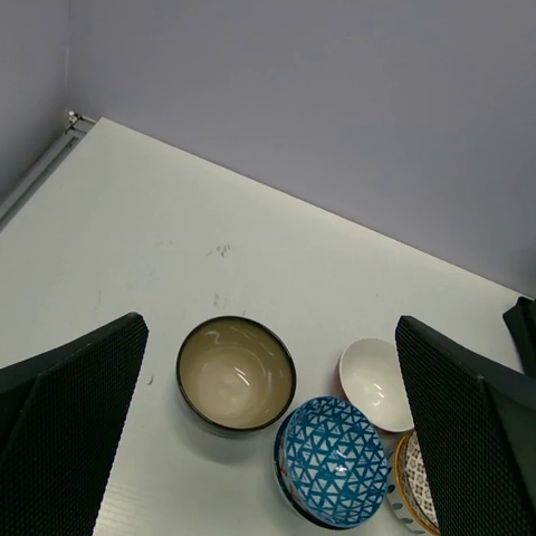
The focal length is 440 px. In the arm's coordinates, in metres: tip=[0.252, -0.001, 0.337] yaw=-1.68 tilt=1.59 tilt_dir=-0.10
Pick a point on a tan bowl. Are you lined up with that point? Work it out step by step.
Tan bowl: at (235, 367)
Where the gripper would land if lowered straight down: (135, 516)
Offset right in the image ≈ 0.071 m
Offset up in the image ≈ 0.150 m
Image right, in the arm's axes = (cos(yaw), sin(yaw)) = (cos(-1.68), sin(-1.68)) = (-0.109, -0.994)
Image up, in the arm's axes = (-sin(yaw), cos(yaw)) = (0.994, -0.109)
Move = offset right × image right + offset up × image up = 0.071 × (-0.109, -0.994) + 0.150 × (0.994, -0.109) = (0.141, -0.087) m
New position = tip + move = (0.252, -0.001) + (0.141, -0.087) = (0.393, -0.088) m
Distance to move = √(0.141² + (-0.087)²) = 0.166 m
Lined up (within 0.02 m)? 0.166 ≥ 0.02, so no
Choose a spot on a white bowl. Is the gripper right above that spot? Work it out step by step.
White bowl: at (369, 367)
Where the gripper would land if lowered straight down: (135, 516)
Offset right in the image ≈ 0.242 m
Offset up in the image ≈ 0.185 m
Image right, in the arm's axes = (cos(yaw), sin(yaw)) = (cos(-1.68), sin(-1.68)) = (-0.109, -0.994)
Image up, in the arm's axes = (-sin(yaw), cos(yaw)) = (0.994, -0.109)
Move = offset right × image right + offset up × image up = 0.242 × (-0.109, -0.994) + 0.185 × (0.994, -0.109) = (0.158, -0.261) m
New position = tip + move = (0.252, -0.001) + (0.158, -0.261) = (0.410, -0.262) m
Distance to move = √(0.158² + (-0.261)²) = 0.305 m
Lined up (within 0.02 m)? 0.305 ≥ 0.02, so no
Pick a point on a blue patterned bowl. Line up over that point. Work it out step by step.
Blue patterned bowl: at (334, 460)
Where the gripper would land if lowered straight down: (135, 516)
Offset right in the image ≈ 0.187 m
Offset up in the image ≈ 0.065 m
Image right, in the arm's axes = (cos(yaw), sin(yaw)) = (cos(-1.68), sin(-1.68)) = (-0.109, -0.994)
Image up, in the arm's axes = (-sin(yaw), cos(yaw)) = (0.994, -0.109)
Move = offset right × image right + offset up × image up = 0.187 × (-0.109, -0.994) + 0.065 × (0.994, -0.109) = (0.044, -0.193) m
New position = tip + move = (0.252, -0.001) + (0.044, -0.193) = (0.296, -0.194) m
Distance to move = √(0.044² + (-0.193)²) = 0.198 m
Lined up before moving (within 0.02 m)? 0.198 ≥ 0.02, so no
